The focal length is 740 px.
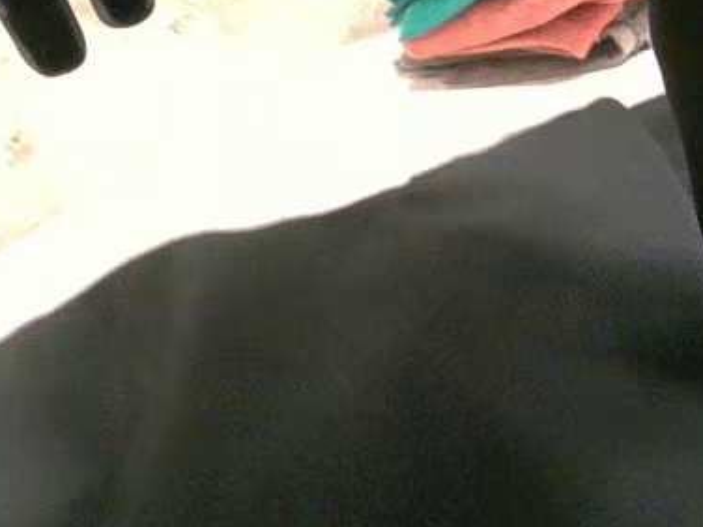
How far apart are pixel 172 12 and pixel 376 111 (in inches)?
10.73

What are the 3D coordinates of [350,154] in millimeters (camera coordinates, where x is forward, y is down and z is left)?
(515, -77, 1)

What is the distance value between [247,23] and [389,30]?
23.3cm

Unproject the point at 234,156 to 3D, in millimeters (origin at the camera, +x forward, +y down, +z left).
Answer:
(626, -93, 100)

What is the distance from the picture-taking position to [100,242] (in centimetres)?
54.3

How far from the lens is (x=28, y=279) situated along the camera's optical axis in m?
0.52

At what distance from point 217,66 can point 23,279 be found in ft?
1.12

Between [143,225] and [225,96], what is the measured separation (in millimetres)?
279

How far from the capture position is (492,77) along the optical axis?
0.55 metres

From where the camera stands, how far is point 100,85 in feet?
2.22

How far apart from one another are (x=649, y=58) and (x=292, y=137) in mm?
280

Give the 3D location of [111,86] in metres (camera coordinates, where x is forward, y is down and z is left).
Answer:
(0.683, -0.167, 0.227)

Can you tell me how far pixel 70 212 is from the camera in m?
0.66

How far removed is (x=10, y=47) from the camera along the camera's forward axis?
2.016 ft

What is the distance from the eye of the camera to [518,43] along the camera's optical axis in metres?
0.51

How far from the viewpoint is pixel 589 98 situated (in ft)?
1.51

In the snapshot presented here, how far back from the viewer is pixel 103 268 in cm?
48.7
